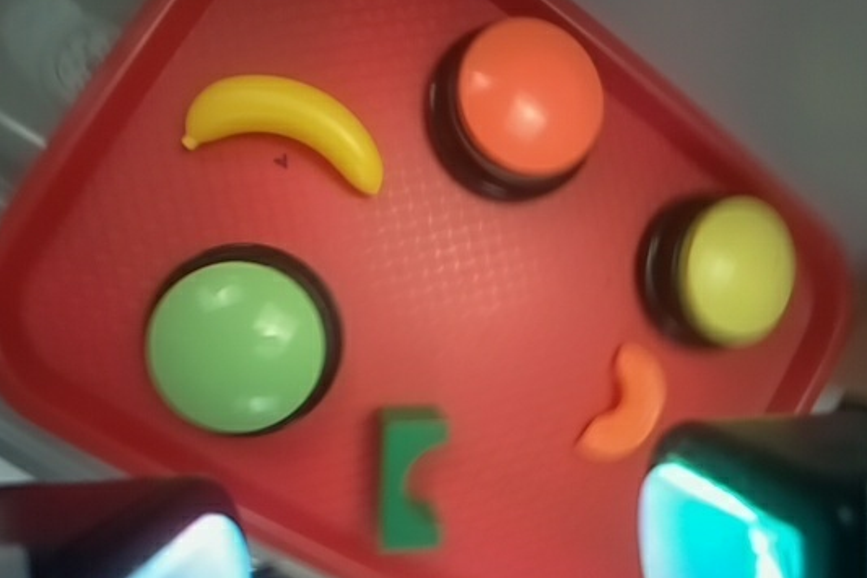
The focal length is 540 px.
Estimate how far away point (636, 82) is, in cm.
27.1
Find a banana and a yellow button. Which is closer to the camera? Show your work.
Banana: at (244, 103), depth ≈ 21.6 cm
Yellow button: at (736, 271), depth ≈ 27.1 cm
Comparison: 21.6 < 27.1
Answer: banana
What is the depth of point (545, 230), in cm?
27.6
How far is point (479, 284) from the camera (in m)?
0.268
